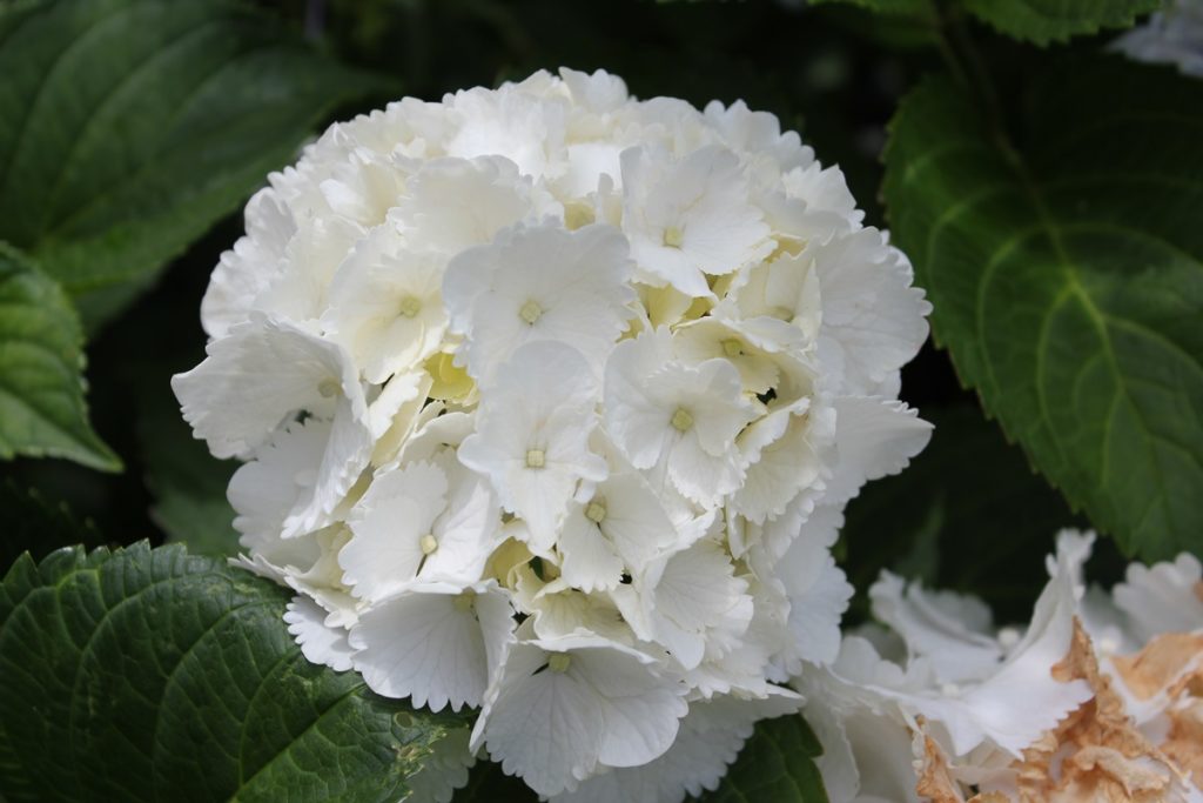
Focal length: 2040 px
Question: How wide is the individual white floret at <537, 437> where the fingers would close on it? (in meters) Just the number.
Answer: 0.029

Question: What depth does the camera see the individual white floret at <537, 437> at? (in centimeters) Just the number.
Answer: 42.1

